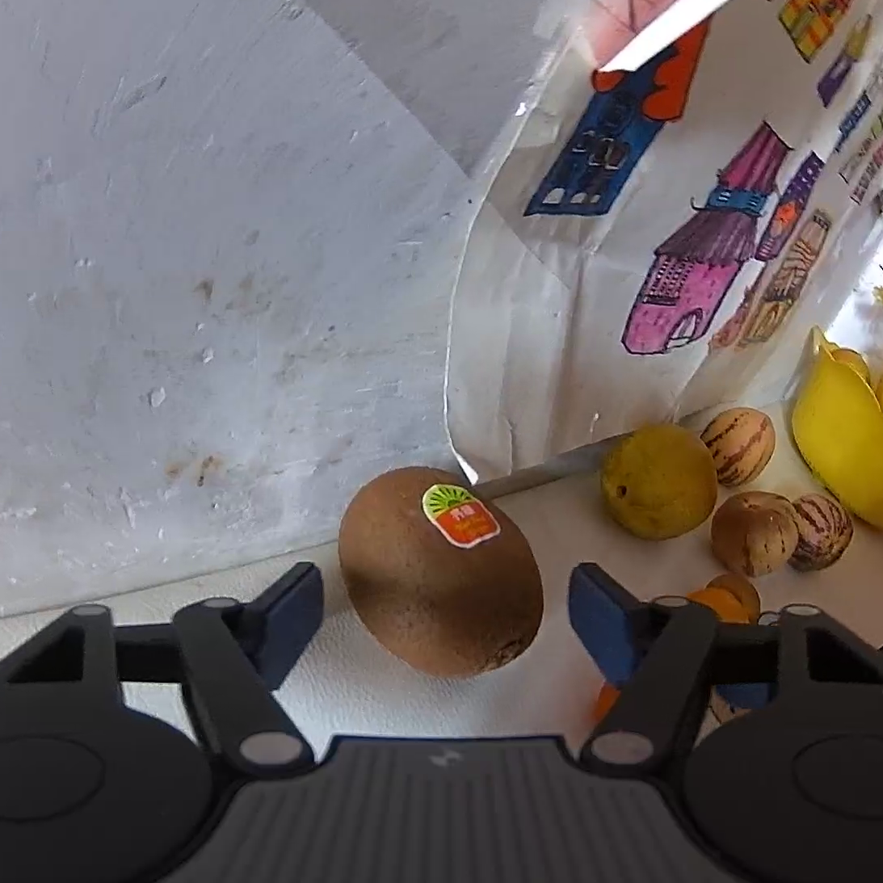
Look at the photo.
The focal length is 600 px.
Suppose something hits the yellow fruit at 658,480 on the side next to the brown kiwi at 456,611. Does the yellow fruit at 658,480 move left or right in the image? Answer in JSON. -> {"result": "right"}
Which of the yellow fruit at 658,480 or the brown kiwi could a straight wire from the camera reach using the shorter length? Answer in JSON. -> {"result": "the brown kiwi"}
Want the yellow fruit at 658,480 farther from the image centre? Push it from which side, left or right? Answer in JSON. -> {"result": "left"}
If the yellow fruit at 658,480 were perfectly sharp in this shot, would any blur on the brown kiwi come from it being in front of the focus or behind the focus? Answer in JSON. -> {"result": "in front of the focus"}
